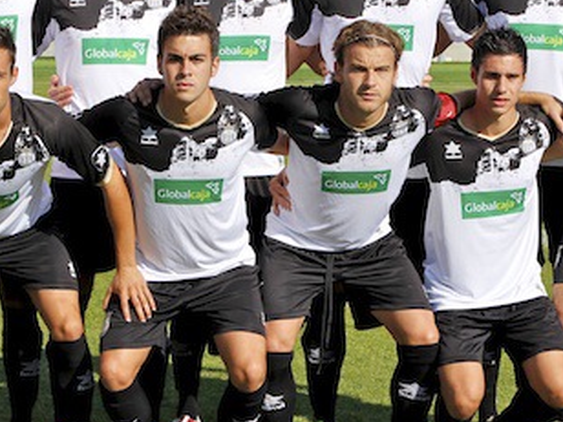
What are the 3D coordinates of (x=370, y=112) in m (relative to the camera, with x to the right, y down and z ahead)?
(0.35, -0.38, 5.59)

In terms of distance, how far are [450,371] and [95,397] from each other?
2039mm

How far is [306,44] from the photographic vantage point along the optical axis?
20.9 feet

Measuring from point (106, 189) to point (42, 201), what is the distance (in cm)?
43

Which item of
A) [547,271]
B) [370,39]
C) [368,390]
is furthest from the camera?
[547,271]

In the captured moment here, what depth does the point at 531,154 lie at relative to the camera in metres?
5.78

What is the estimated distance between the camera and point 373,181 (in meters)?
5.71

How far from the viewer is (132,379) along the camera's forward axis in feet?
18.1

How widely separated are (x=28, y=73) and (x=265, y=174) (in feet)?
3.70

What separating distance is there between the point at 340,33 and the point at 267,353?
1297mm

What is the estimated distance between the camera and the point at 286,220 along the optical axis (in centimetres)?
586

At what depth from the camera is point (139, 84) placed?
557 cm

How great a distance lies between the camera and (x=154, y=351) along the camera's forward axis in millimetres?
6004

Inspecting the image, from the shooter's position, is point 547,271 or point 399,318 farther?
point 547,271

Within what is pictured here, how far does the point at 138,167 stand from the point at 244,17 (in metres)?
1.01

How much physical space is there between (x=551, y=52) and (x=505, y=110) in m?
0.74

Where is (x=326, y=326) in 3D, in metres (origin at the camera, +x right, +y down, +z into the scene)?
(0.18, 0.48, 5.96)

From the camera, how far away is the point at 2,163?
537cm

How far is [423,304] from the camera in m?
5.72

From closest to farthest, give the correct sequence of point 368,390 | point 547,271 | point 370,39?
point 370,39 → point 368,390 → point 547,271

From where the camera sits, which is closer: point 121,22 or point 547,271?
point 121,22

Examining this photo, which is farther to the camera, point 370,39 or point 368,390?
point 368,390

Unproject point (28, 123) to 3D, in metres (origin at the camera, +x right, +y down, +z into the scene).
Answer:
(-0.96, -0.33, 5.43)
